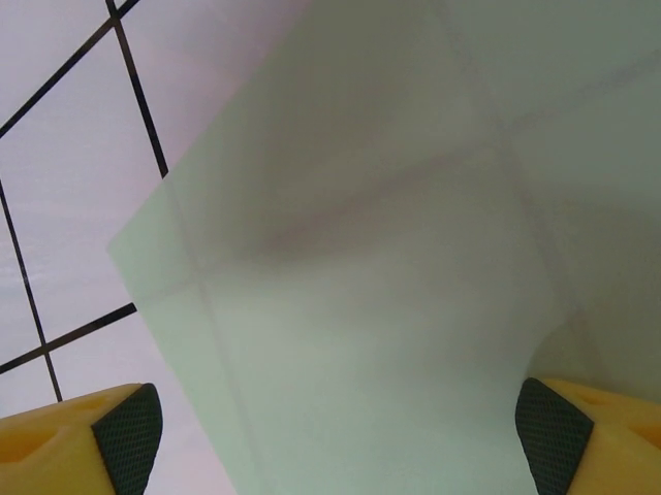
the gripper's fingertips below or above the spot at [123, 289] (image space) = below
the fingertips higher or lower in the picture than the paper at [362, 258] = lower
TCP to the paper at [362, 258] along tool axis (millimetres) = 28
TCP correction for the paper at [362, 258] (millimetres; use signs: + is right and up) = (+6, +22)
